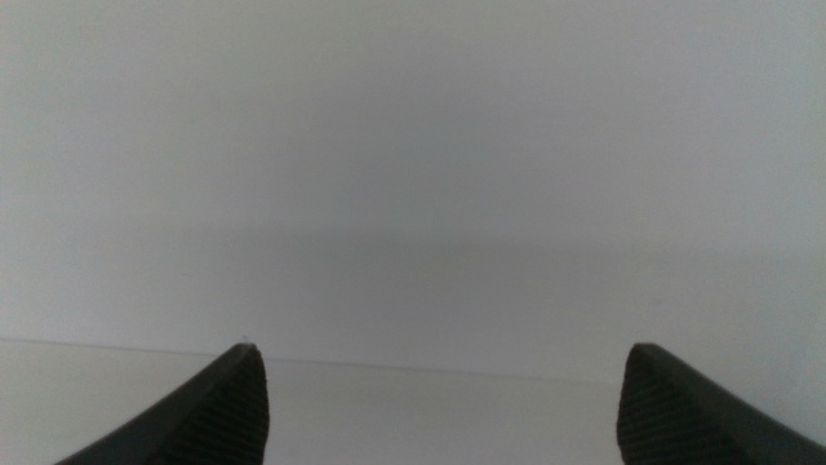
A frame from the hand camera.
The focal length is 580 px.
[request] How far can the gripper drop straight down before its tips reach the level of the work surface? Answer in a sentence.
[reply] The drop is 35.7 cm.
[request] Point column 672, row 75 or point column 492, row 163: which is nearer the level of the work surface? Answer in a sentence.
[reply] It's point column 492, row 163.
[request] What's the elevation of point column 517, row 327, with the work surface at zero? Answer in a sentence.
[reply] It's 6.4 cm up.
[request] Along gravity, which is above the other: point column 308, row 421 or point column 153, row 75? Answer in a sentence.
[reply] It's point column 153, row 75.
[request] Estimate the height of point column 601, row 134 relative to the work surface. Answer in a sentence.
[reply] Its height is 28.5 cm.
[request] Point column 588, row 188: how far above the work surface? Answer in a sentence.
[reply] It's 23.0 cm up.
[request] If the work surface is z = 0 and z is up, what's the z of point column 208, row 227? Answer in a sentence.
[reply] Its height is 16.3 cm.
